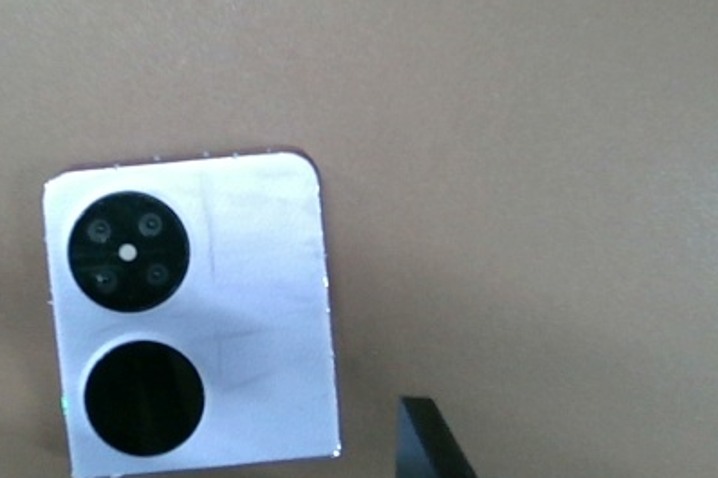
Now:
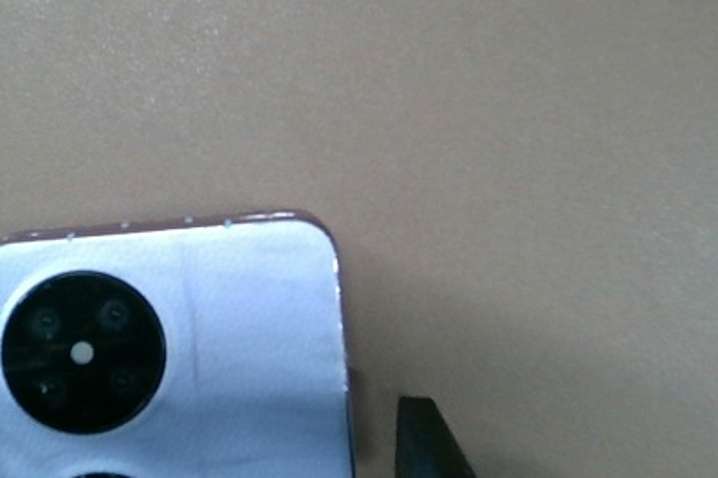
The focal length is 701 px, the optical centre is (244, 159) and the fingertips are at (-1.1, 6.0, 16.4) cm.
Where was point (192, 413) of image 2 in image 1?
[210, 297]
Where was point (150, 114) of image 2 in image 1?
[182, 73]
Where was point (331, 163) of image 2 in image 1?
[323, 112]
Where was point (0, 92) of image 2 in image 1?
[65, 55]
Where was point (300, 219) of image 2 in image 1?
[291, 152]
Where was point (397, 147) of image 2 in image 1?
[376, 99]
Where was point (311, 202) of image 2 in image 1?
[307, 143]
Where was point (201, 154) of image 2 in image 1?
[221, 104]
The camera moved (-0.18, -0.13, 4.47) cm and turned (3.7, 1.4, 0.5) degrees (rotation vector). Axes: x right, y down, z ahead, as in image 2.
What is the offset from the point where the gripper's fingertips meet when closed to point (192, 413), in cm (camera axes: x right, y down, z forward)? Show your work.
Same point in image 1: (210, 297)
Lens distortion: small
Without the rotation = (210, 297) rotated by (-3.7, -1.4, -0.5) degrees = (194, 345)
Shift in y = 345 − 413 = -68 px
Pixels from centre = 345 − 159 = 186 px
Depth = (focal length × move down − pixels from centre × move ahead) / shift = (701 × (-0.13) − 186 × 4.47) / (-68) = (-91.13 − 831.42) / (-68) = -922.55 / (-68) = 13.6 cm
Right of the camera = (x − centre x) × depth / focal length = (192 − 244) × 13.6 / 701 = -1.0 cm
Down from the camera = (y − centre y) × depth / focal length = (413 − 159) × 13.6 / 701 = 4.9 cm
Offset = (right, down, depth) − fingertips = (-1.0, 4.9, 13.6) − (-1.1, 6.0, 16.4) = (0.1, -1.1, -2.8) cm
Would the fingertips close on that exact spot? maybe
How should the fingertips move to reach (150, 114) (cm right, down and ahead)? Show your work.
Same point in image 1: (182, 73)
Lens distortion: small
Without the rotation = (182, 73) rotated by (-3.7, -1.4, -0.5) degrees = (165, 119)
Shift in x = 165 − 150 = 15 px
Pixels from centre = 165 − 244 = -79 px
Depth = (focal length × move right − pixels from centre × move ahead) / shift = (701 × (-0.18) − (-79) × 4.47) / 15 = (-126.18 − (-353.13)) / 15 = 226.95 / 15 = 15.1 cm
Right of the camera = (x − centre x) × depth / focal length = (150 − 244) × 15.1 / 701 = -2.0 cm
Down from the camera = (y − centre y) × depth / focal length = (114 − 159) × 15.1 / 701 = -1.0 cm
Offset = (right, down, depth) − fingertips = (-2.0, -1.0, 15.1) − (-1.1, 6.0, 16.4) = (-0.9, -7.0, -1.3) cm
Would the fingertips close on that exact spot? no
